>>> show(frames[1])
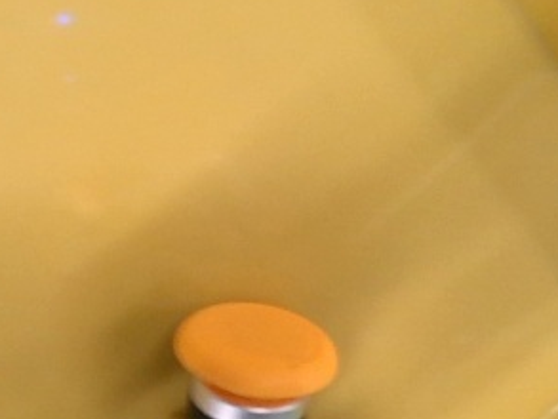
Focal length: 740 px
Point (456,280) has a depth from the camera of 20.9 cm.
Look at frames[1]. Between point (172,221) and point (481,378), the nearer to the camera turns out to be point (172,221).
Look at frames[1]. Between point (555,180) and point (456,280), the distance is 3.6 cm.
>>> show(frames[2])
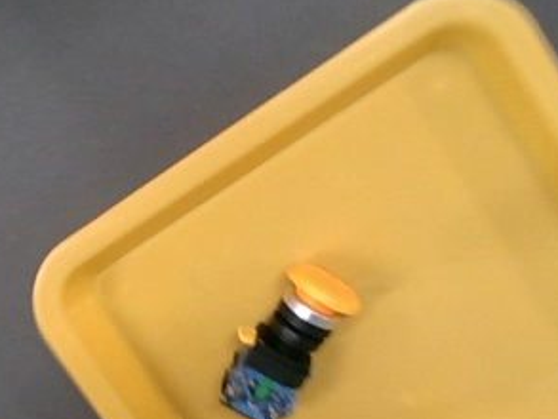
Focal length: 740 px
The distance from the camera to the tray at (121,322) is 38.3 cm.
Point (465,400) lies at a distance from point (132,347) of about 17.5 cm.
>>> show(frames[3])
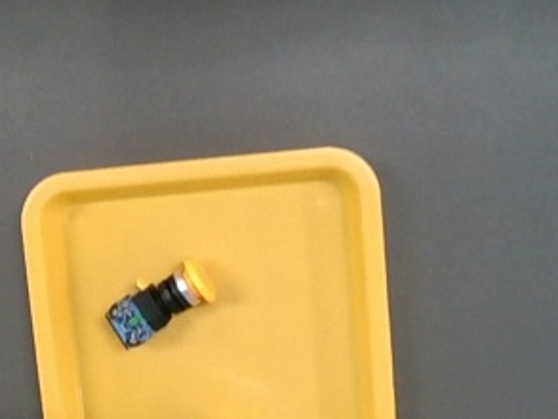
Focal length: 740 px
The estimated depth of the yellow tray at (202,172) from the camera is 54.0 cm.
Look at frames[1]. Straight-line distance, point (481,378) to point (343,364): 4.2 cm.
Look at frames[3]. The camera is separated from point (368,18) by 57.6 cm.
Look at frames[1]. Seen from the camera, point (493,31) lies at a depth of 19.2 cm.
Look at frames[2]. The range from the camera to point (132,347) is 38.5 cm.
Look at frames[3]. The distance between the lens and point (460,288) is 58.4 cm.
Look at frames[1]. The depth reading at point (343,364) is 20.8 cm.
